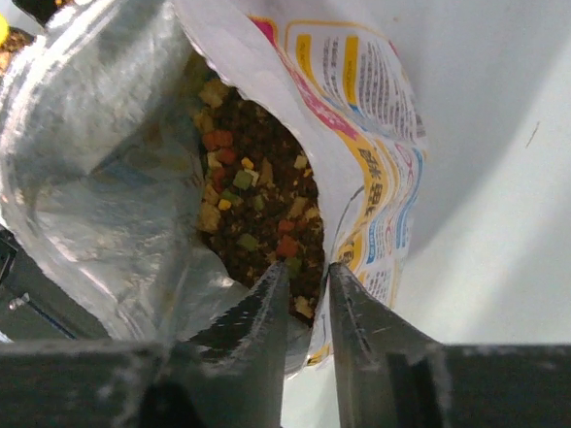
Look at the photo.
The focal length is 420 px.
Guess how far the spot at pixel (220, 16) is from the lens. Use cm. 16.5
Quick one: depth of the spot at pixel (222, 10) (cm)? 16.9
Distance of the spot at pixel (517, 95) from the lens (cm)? 38.8
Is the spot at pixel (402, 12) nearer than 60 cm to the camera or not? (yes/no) Yes.
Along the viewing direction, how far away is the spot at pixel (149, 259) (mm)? 234
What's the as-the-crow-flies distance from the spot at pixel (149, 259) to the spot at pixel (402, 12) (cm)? 36.1
